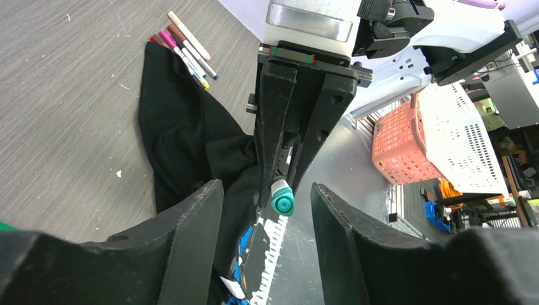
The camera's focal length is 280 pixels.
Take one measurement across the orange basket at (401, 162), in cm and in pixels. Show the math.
Real span ≈ 24.8 cm
Edge pixels: (390, 111), (411, 182)
Span in pixels = √((411 - 390)² + (182 - 111)²) = 74 px
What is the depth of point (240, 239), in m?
0.409
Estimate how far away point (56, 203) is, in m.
0.350
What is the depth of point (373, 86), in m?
0.499
